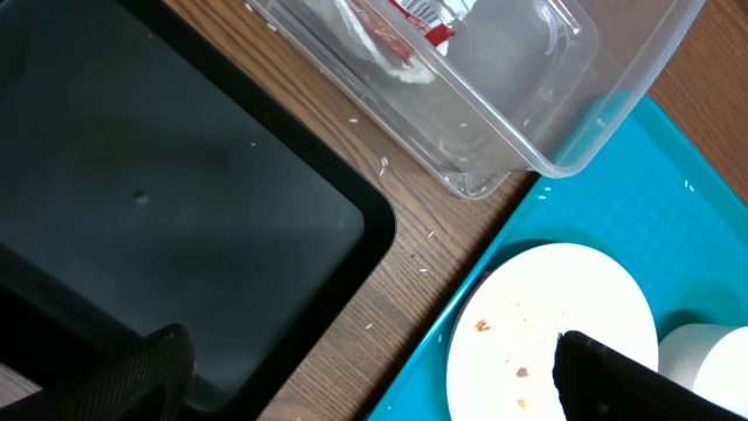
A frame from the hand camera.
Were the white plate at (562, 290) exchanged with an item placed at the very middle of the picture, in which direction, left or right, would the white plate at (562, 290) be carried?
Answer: Left
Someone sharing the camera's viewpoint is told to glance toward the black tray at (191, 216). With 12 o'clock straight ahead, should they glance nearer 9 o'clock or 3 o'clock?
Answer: 9 o'clock
